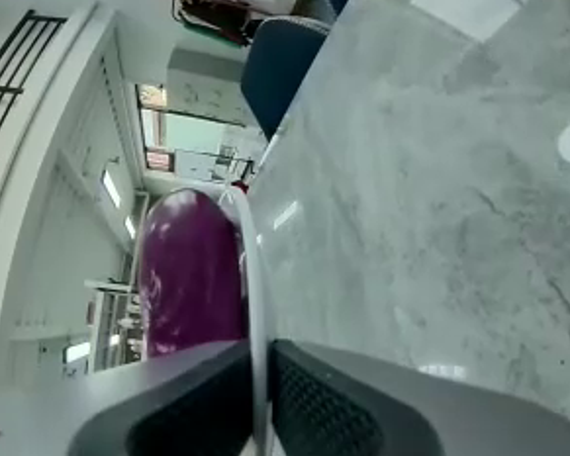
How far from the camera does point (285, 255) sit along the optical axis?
52.8 centimetres

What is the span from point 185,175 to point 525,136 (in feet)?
19.833

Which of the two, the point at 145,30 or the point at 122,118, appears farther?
the point at 122,118

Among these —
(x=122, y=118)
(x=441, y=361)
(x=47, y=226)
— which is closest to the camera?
(x=441, y=361)

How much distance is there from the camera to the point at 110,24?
9.172ft

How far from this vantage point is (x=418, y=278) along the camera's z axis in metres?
0.225

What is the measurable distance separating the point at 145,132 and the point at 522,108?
18.048ft

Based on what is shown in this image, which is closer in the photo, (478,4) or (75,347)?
(478,4)

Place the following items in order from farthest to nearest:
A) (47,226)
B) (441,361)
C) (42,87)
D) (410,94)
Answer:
1. (47,226)
2. (42,87)
3. (410,94)
4. (441,361)

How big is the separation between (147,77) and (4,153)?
2.652 m

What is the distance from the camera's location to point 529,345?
0.437 feet

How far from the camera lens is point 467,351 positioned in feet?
0.564

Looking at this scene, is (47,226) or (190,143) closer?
(47,226)

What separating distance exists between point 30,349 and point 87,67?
10.702 ft

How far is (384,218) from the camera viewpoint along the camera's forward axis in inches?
10.83

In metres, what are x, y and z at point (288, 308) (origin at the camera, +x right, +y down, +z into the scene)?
(0.007, 0.132, 0.478)

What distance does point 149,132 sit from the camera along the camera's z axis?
472.3 centimetres

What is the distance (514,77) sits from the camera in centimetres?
14.9

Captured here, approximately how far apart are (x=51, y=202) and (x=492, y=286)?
402.6 centimetres

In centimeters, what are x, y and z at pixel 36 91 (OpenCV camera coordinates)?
(-246.1, -131.9, 218.7)

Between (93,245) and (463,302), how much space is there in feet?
17.349

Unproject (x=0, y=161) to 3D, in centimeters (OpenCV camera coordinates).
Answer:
(-250.1, -54.0, 192.9)

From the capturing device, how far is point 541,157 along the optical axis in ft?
0.445
